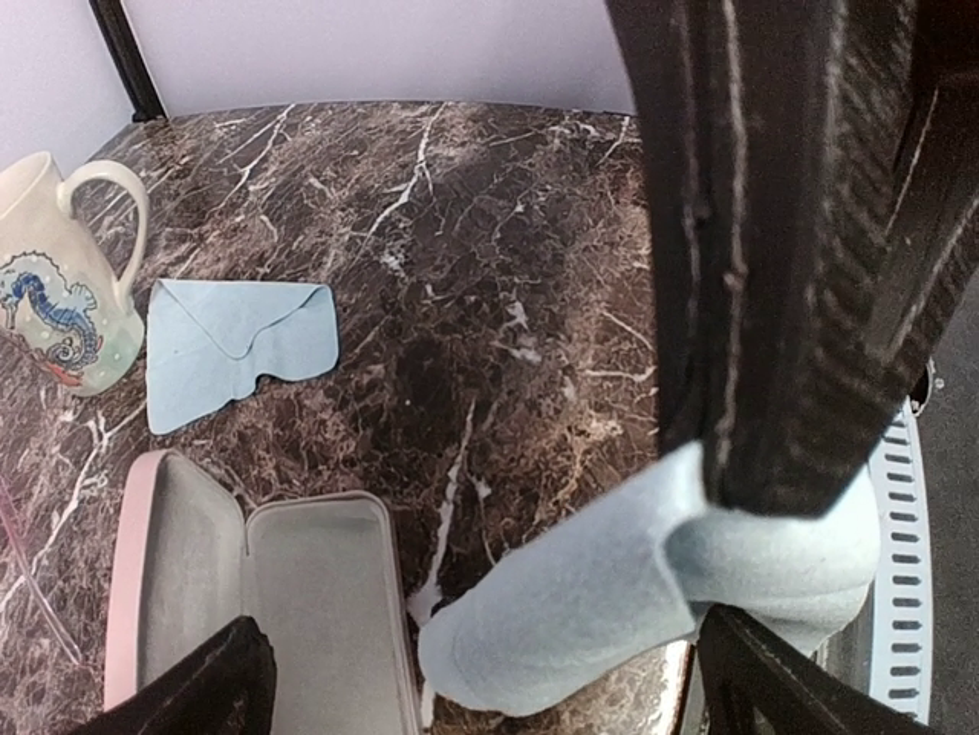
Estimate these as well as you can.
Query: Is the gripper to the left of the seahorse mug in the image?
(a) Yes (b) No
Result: (b) No
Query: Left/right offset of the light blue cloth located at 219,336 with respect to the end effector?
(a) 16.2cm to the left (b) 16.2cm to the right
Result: (a) 16.2cm to the left
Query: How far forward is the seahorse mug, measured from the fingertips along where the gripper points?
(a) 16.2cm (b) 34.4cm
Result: (a) 16.2cm
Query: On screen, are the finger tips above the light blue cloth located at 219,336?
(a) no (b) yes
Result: (a) no
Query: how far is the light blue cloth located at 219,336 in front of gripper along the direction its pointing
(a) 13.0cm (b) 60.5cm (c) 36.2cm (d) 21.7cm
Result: (d) 21.7cm
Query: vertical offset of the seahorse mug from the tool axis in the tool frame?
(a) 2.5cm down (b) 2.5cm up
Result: (b) 2.5cm up
